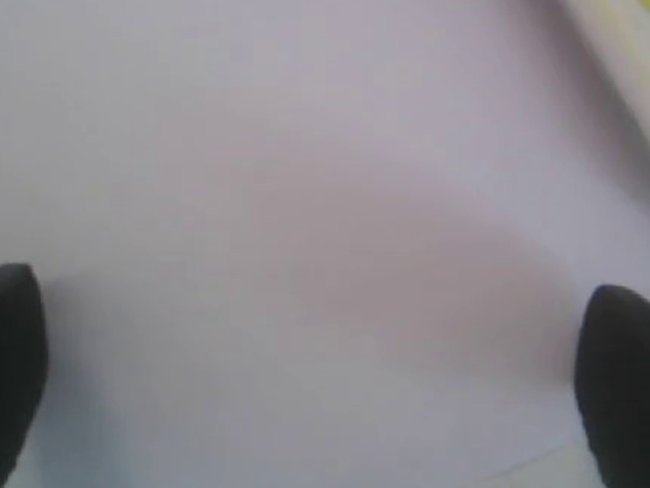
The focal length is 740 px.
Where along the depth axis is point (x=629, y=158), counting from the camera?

approx. 13.6 centimetres

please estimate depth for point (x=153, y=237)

approx. 13.5 centimetres

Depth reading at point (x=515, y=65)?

approx. 13.6 centimetres

